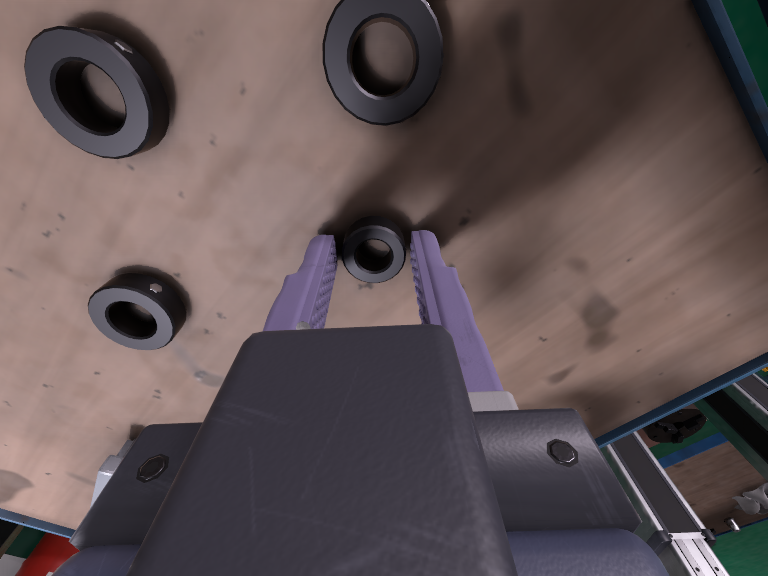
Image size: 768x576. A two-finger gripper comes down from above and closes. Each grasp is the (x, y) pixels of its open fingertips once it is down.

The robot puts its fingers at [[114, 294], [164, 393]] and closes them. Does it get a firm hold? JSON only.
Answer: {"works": false, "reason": "finger_hits_object"}

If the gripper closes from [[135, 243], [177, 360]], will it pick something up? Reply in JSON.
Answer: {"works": true}

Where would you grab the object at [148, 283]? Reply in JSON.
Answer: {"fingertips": [[84, 267], [196, 341]]}

